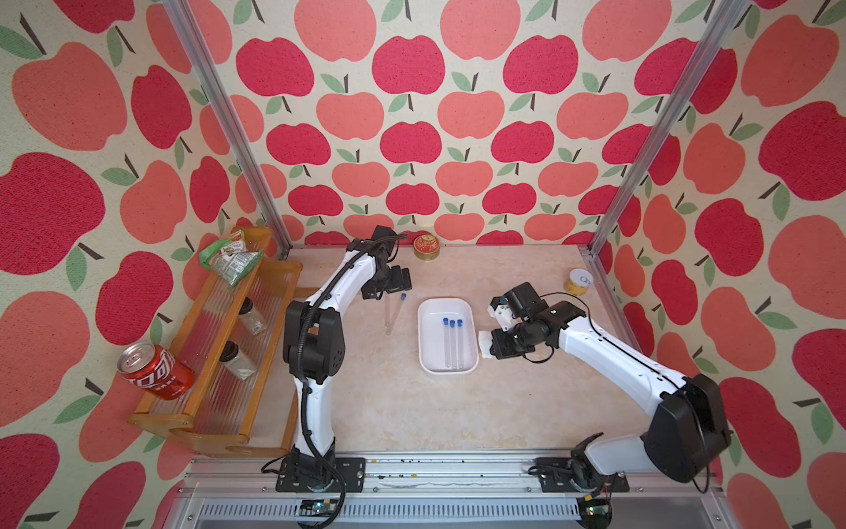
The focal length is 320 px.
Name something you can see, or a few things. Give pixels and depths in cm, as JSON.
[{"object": "test tube", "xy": [458, 330], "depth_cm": 99.5}, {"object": "yellow white can", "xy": [577, 283], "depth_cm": 105.1}, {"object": "green snack bag", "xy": [229, 258], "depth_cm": 74.1}, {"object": "red cola can", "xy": [148, 366], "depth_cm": 50.9}]
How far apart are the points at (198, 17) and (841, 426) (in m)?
1.460
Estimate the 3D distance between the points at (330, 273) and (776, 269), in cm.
113.7
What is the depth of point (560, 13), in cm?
74.8
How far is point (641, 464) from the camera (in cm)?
52.5
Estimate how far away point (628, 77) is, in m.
0.829
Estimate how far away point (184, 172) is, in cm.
73.5
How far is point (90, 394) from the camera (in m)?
0.535
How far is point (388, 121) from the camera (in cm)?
92.1
